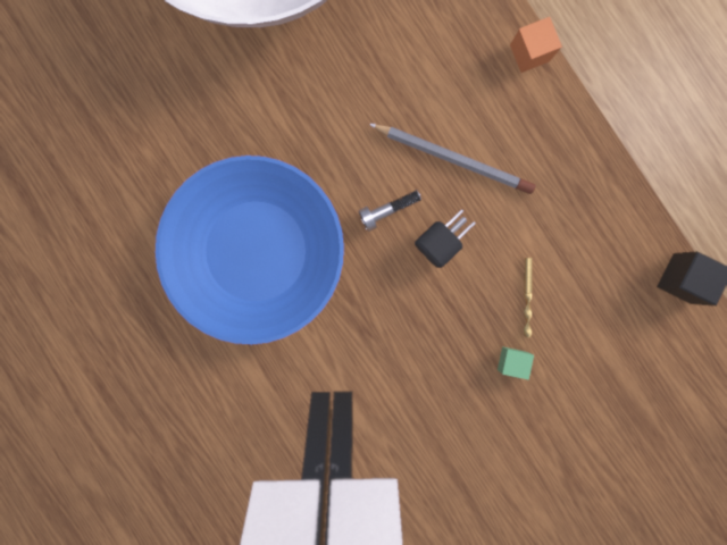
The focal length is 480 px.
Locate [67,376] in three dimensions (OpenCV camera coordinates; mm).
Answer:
(-236, 83, 382)

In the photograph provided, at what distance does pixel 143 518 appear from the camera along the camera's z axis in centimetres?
38.0

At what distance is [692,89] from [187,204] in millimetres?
1182

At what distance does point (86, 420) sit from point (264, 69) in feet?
1.031

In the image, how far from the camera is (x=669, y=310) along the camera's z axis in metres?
0.379

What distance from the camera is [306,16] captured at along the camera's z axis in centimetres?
38.4

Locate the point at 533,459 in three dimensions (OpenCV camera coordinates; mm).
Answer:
(134, 148, 378)

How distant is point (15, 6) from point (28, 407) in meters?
0.323

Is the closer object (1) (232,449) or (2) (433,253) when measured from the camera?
(2) (433,253)

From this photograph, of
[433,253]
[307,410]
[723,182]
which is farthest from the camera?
[723,182]

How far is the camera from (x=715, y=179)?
1.073 metres

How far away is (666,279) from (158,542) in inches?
17.65

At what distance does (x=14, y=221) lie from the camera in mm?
384

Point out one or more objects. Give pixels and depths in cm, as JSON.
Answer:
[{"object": "block", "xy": [515, 362], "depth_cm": 36.4}, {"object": "cube", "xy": [535, 44], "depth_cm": 35.7}, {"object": "bolt", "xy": [387, 209], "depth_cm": 36.7}, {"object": "charger", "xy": [441, 242], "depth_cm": 35.3}, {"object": "pencil", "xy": [457, 159], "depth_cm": 37.3}, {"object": "plate", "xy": [249, 250], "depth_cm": 37.8}]

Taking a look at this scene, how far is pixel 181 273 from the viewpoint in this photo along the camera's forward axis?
366 mm

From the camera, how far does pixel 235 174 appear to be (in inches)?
14.38

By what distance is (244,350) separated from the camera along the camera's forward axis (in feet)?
1.251
